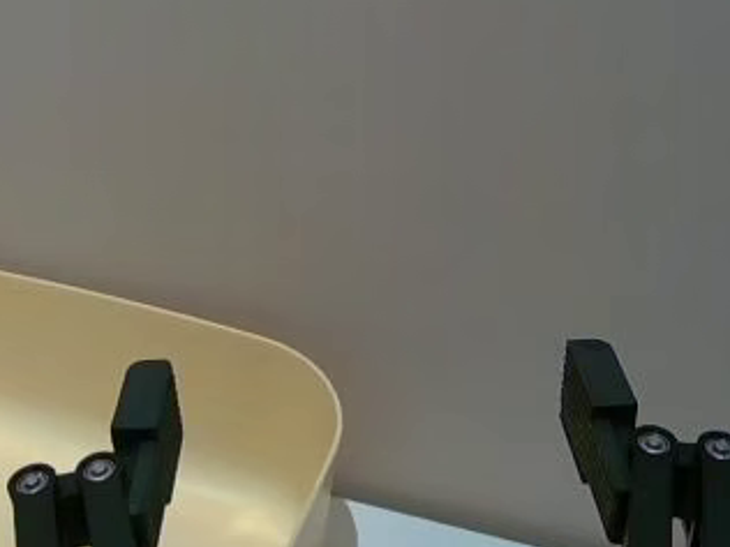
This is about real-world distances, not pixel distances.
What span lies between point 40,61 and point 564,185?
20.0 cm

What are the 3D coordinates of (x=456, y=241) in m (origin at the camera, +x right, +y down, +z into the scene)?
(0.033, -0.012, 0.334)

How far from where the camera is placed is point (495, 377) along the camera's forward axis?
1.195ft

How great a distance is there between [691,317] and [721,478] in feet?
0.616

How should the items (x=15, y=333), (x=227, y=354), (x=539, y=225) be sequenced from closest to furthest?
(x=539, y=225)
(x=227, y=354)
(x=15, y=333)

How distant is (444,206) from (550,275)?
1.82 inches

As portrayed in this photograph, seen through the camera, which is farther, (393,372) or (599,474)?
(393,372)

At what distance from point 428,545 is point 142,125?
21.1 cm

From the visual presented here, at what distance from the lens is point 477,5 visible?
280 millimetres

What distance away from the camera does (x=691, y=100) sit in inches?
11.24

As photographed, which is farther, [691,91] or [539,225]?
[539,225]

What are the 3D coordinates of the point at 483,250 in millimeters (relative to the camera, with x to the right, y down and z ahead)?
(43, -9, 334)

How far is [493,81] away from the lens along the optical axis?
29.5cm

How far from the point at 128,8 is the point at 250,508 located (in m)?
0.212

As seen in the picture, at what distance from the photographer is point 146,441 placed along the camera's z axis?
162 mm

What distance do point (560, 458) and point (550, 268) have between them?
0.090m

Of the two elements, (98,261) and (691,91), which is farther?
(98,261)

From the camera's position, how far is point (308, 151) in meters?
0.329

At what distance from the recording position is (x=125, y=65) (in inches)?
12.89

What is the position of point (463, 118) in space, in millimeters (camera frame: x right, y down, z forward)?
(33, -53, 306)

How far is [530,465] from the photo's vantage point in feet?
1.261

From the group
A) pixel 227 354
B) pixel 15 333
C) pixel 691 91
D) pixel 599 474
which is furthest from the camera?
pixel 15 333

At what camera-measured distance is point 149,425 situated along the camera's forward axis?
162 mm
